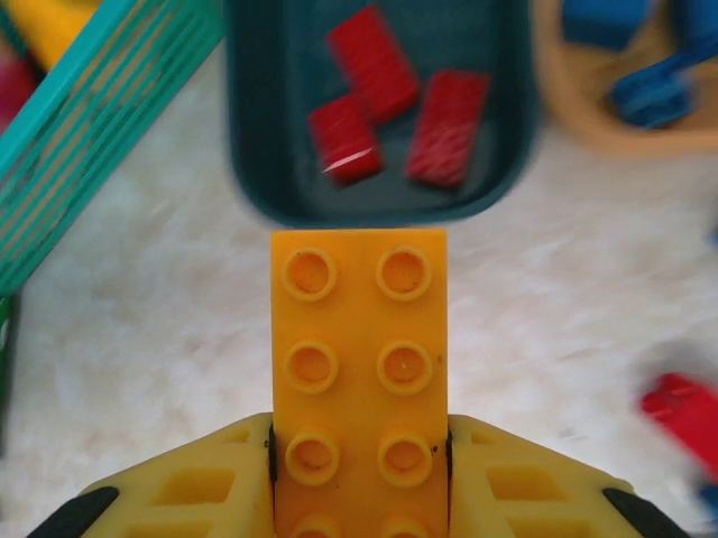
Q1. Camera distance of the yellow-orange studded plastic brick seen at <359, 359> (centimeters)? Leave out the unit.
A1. 7.5

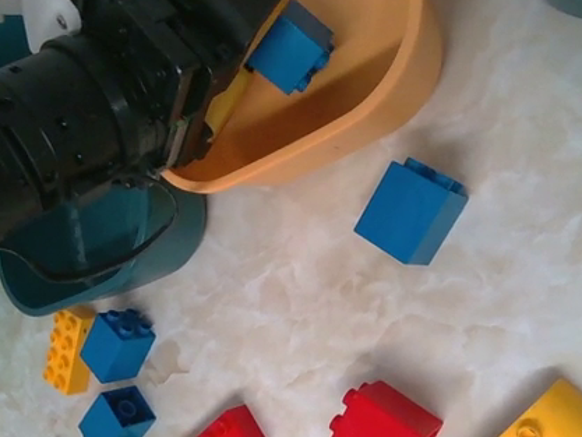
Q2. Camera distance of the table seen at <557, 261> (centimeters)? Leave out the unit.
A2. 24.8

